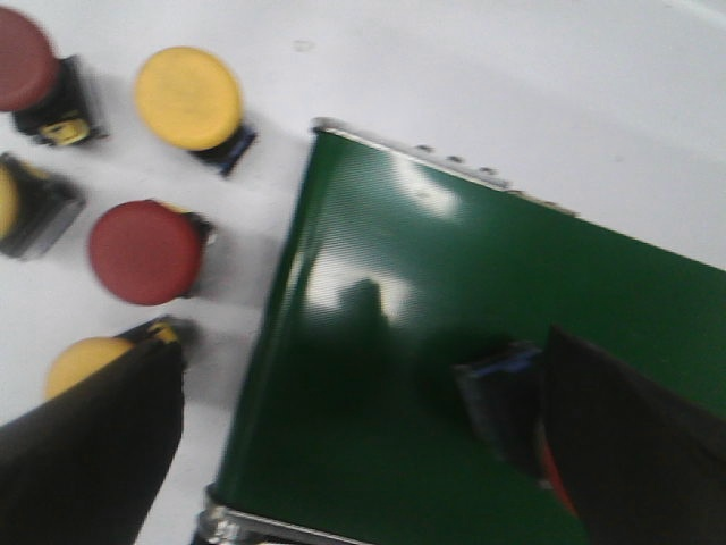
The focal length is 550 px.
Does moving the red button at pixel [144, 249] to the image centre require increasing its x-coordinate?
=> yes
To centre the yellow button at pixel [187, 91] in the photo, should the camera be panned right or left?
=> left
